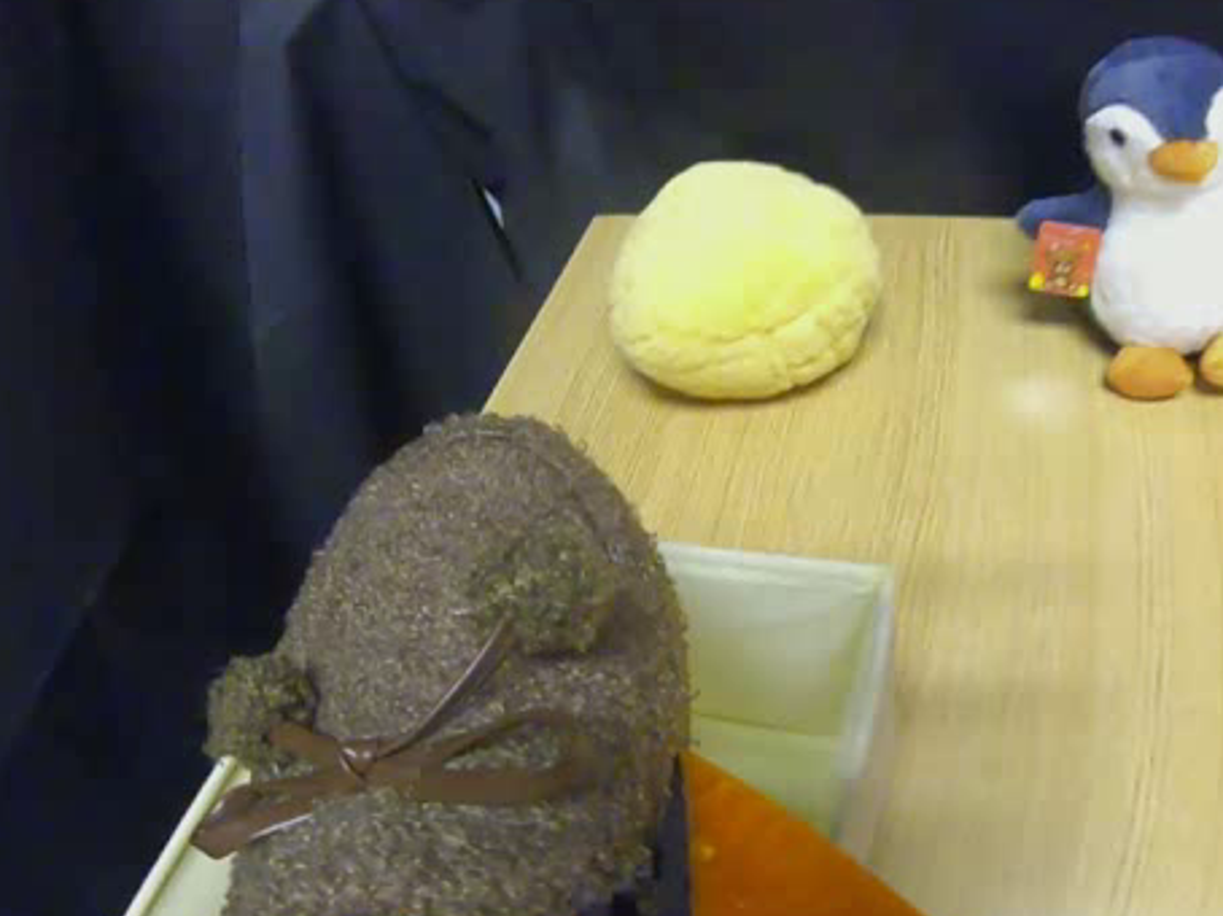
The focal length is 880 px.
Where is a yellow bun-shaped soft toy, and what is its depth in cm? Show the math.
Pixel: (752, 251)
Endpoints: (623, 244), (866, 325)
Apparent size = sqrt((866 - 623)^2 + (325 - 244)^2) = 256 px
Physical size: about 15.4 cm
Distance from the camera = focal length * physical size / apparent size = 880 * 15.4 / 256 = 52.9 cm
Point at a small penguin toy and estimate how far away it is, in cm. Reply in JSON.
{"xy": [1194, 211], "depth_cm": 42.4}
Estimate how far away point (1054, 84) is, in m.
0.618
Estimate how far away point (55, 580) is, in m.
0.575
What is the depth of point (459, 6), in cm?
79.1
